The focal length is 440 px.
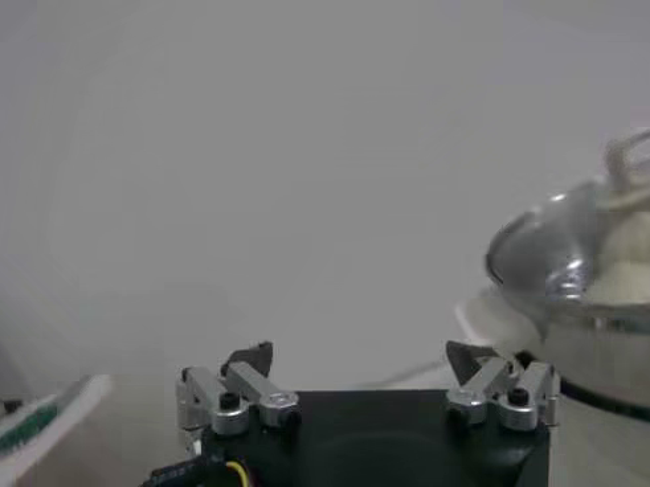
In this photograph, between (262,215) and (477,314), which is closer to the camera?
(477,314)

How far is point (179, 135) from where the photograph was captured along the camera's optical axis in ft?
2.021

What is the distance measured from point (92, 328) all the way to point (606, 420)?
69.1 centimetres

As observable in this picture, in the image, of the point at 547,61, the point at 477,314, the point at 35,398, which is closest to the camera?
the point at 477,314

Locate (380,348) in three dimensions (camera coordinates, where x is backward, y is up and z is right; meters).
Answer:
(-0.660, -0.160, 0.085)

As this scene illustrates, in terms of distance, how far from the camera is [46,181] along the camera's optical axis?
646 mm

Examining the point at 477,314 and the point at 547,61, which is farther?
the point at 547,61

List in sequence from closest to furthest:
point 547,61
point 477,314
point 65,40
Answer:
point 477,314, point 547,61, point 65,40

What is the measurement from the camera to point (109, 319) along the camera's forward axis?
683 mm

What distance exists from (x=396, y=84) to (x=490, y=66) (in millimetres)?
124

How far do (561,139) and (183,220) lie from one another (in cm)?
54.2

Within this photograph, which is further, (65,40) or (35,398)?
(35,398)

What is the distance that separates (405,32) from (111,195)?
470 millimetres

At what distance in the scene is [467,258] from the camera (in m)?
0.622

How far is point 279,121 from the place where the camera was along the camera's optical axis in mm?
600

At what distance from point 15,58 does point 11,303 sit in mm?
365

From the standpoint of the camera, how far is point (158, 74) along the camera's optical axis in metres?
0.601

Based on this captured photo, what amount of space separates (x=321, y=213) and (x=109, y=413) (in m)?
0.484

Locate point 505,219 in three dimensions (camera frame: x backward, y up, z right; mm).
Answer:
(-606, 35, 255)

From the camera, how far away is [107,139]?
625 millimetres

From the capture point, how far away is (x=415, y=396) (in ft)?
0.561

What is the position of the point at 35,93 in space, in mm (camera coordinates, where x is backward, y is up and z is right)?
(-620, 211, -407)

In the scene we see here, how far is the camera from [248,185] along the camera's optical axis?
0.623 metres
